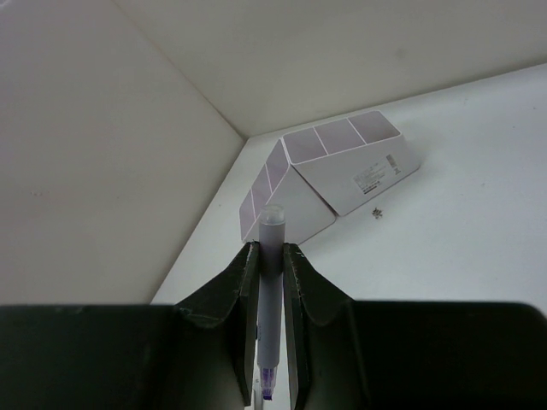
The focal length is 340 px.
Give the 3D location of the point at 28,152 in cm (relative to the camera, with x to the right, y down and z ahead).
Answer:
(-44.4, -9.4, 61.0)

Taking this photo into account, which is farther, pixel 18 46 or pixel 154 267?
pixel 154 267

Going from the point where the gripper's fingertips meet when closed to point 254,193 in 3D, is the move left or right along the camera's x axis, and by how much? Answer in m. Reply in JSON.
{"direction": "left", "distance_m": 0.028}

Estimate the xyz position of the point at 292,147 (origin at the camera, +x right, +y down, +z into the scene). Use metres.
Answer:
(0.034, -0.087, 0.520)

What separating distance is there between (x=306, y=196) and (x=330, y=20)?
0.311 metres

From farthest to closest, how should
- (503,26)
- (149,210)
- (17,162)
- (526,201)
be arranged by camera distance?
1. (149,210)
2. (17,162)
3. (503,26)
4. (526,201)

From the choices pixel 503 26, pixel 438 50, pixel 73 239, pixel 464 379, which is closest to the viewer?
pixel 464 379

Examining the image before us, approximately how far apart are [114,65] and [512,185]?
2.481 ft

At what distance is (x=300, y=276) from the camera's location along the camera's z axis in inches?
4.00

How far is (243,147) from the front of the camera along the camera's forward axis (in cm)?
96.9

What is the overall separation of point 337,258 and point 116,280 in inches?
19.29

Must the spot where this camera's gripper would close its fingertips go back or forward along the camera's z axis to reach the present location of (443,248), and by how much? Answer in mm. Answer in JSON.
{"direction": "forward", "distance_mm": 250}

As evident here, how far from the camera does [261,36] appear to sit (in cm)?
65.4

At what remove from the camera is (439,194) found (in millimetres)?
448

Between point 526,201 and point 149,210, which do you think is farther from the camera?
point 149,210

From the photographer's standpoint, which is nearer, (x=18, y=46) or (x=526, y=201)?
(x=526, y=201)

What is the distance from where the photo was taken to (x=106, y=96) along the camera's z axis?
709mm

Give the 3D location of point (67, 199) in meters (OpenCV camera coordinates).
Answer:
(-0.398, -0.008, 0.655)

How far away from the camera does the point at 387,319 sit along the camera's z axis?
0.033 meters

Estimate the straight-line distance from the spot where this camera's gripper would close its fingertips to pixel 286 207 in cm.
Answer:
35.8

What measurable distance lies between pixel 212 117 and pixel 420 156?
568 mm

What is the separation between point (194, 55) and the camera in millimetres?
778

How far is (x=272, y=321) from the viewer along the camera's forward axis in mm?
156

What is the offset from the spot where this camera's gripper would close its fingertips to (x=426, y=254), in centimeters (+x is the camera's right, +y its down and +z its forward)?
(18.9, 4.1, 25.9)

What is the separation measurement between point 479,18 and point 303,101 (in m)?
0.358

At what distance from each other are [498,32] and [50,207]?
31.45 inches

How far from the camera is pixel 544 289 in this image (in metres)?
0.311
